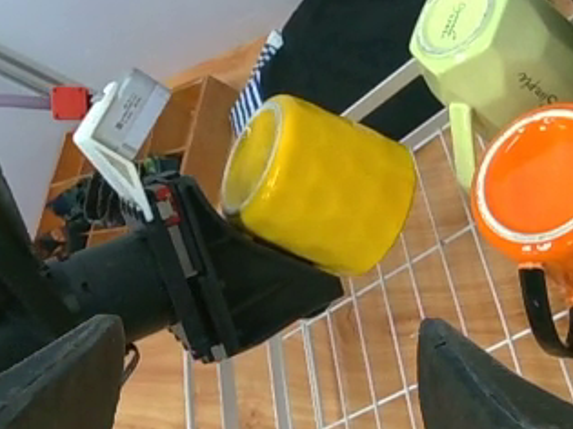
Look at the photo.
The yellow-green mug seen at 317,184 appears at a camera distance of 37.3 cm.
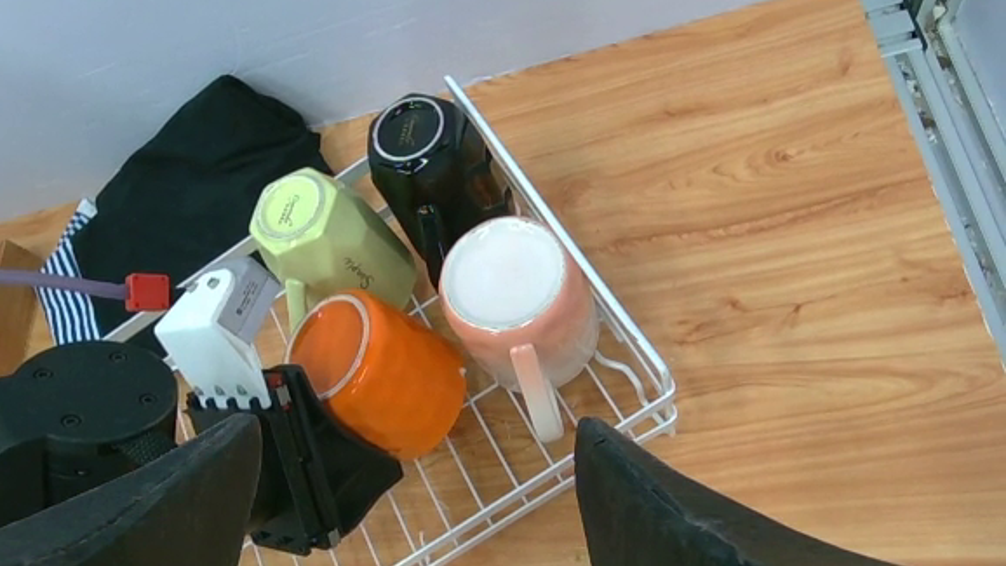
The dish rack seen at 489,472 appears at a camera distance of 48.6 cm.
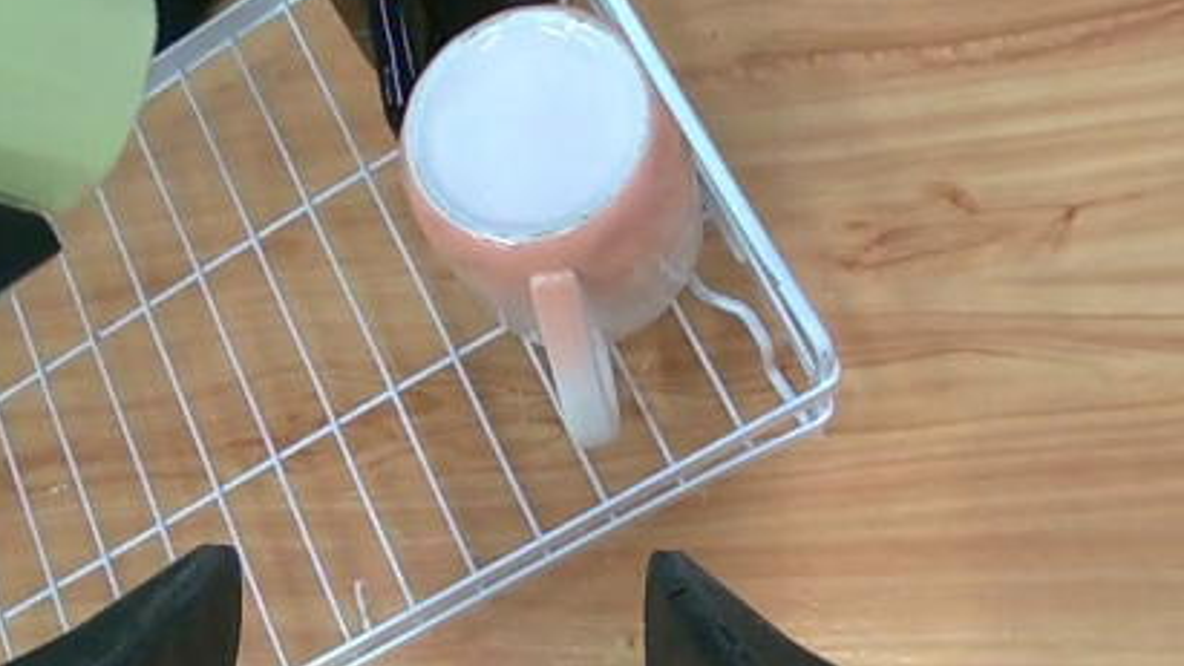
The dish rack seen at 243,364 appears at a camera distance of 48.4 cm.
